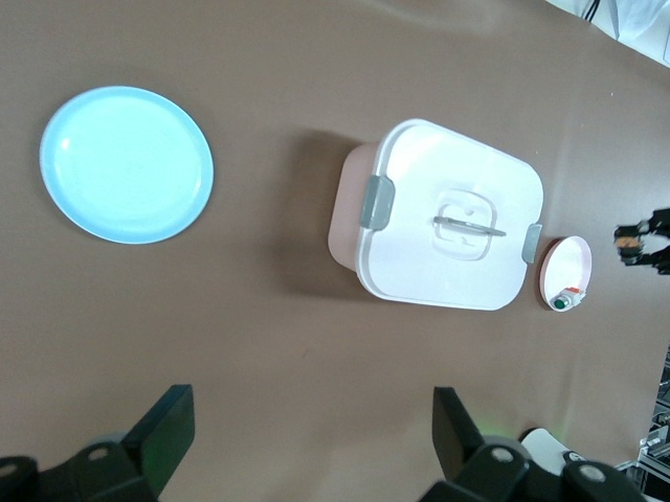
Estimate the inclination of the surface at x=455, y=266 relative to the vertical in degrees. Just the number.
89
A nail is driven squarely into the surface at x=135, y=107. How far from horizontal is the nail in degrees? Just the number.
79
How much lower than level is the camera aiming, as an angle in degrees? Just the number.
60
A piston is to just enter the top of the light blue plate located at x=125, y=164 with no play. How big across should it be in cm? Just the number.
18
